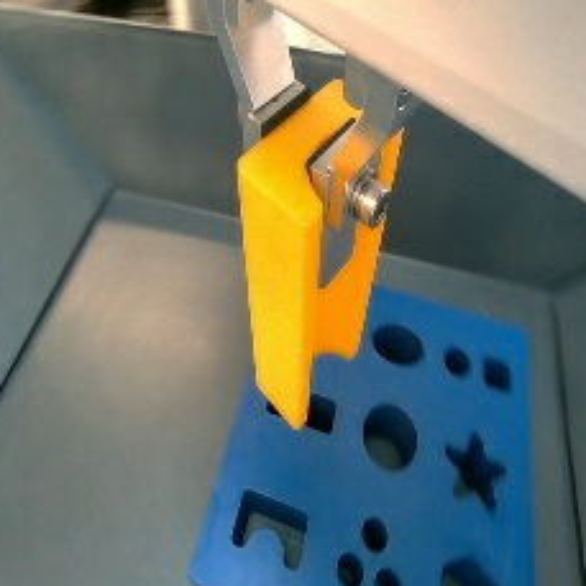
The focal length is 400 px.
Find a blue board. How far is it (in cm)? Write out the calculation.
Position in the image: (400, 515)
Opposite edges: (223, 469), (530, 469)
Span in the image = 530 - 223 = 307 px
True span ~ 23.4 cm
Depth = focal length * true span / span in the image = 400 * 23.4 / 307 = 30.5 cm
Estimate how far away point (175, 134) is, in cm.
43.6
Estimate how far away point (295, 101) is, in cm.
12.6
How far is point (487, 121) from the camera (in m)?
0.07
